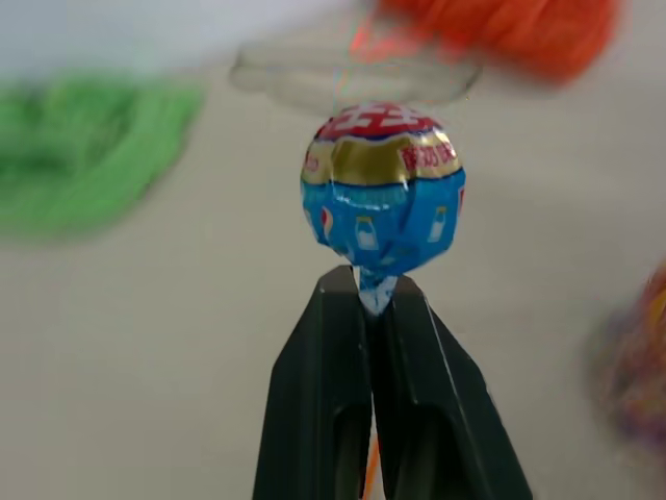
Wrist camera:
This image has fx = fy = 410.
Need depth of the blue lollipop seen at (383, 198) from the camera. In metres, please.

0.065 m.

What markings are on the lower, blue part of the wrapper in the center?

It has small bottle pictures printed on the blue background.

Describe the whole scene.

A dark two-fingered gripper holds a wrapped candy in red, gold and blue above a pale surface. Around it, out of focus, are a green bundle on the left, an orange-red bundle at the top and a multicolored item at the right edge.

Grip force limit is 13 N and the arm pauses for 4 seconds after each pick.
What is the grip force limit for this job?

13 N

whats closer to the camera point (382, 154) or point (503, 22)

Point (382, 154).

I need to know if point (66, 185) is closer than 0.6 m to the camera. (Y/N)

Y.

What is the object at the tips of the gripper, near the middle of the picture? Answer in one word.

Lollipop

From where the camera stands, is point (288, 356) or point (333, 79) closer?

Point (288, 356).

